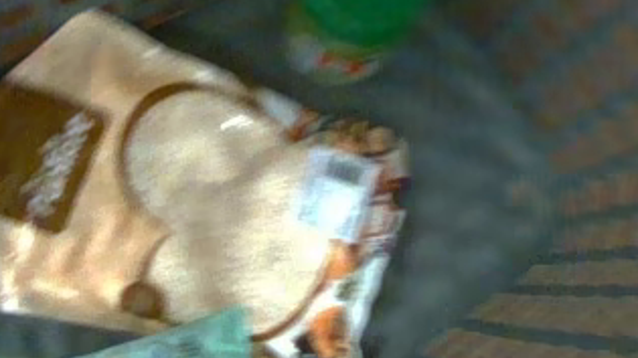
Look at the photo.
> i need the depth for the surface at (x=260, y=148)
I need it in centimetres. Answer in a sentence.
It's about 37.4 cm away.
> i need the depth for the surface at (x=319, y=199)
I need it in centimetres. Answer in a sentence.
It's about 37.0 cm away.
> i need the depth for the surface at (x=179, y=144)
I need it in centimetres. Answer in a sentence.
It's about 36.5 cm away.
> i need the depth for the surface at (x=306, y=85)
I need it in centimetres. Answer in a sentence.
It's about 39.7 cm away.
